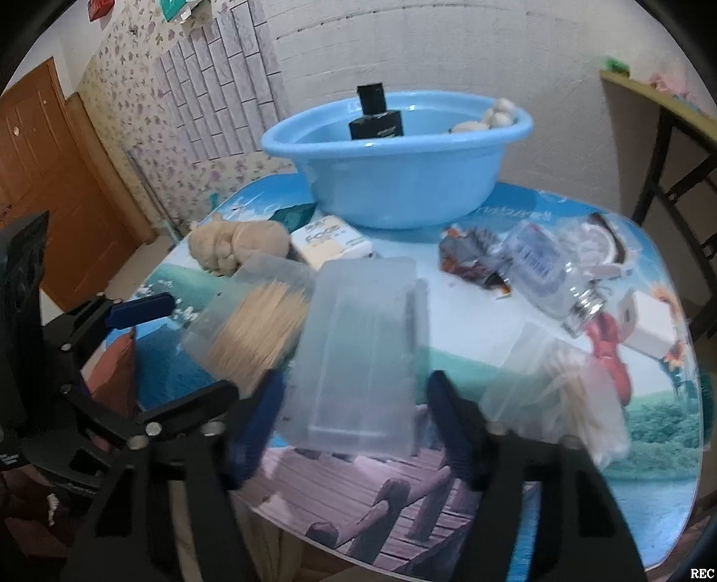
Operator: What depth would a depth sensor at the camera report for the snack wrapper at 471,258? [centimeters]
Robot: 15.6
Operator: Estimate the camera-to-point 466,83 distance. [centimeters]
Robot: 48.0
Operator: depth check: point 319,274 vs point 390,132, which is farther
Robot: point 390,132
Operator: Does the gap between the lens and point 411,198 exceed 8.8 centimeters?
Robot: yes
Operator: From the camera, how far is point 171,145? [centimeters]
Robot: 95.8
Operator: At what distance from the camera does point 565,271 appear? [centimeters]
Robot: 13.1
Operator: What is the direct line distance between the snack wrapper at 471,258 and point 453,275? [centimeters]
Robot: 3.3
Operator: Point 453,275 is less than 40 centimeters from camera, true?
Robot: yes
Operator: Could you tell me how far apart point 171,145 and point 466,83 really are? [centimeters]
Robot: 129.0
